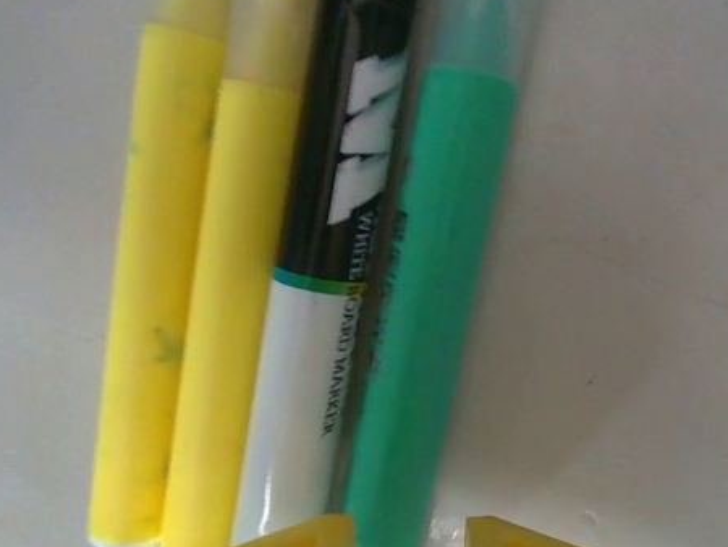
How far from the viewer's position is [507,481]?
0.109 metres

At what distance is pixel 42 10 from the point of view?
0.129 metres

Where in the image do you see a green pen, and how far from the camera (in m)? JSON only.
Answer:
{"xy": [431, 288], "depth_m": 0.098}

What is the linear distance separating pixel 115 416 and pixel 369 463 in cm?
4.8

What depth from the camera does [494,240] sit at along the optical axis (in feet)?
0.348

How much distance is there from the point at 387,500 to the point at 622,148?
6.8 centimetres

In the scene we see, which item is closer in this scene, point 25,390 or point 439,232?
point 439,232

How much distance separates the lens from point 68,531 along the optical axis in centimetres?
14.0

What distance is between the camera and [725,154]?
0.094 meters

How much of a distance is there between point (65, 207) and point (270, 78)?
5.6 centimetres

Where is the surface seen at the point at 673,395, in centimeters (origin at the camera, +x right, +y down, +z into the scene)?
(5.1, 2.0, 9.9)

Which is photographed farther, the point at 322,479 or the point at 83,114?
the point at 83,114

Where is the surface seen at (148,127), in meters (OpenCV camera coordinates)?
(-0.036, -0.024, 0.109)

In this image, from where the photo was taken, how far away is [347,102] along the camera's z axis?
0.097m

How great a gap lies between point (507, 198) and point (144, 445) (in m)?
0.078

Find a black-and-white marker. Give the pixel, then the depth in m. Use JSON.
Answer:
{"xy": [334, 254], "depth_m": 0.101}

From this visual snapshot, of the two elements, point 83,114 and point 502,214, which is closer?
point 502,214

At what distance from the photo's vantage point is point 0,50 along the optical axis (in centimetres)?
13.2

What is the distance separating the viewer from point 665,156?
0.097m
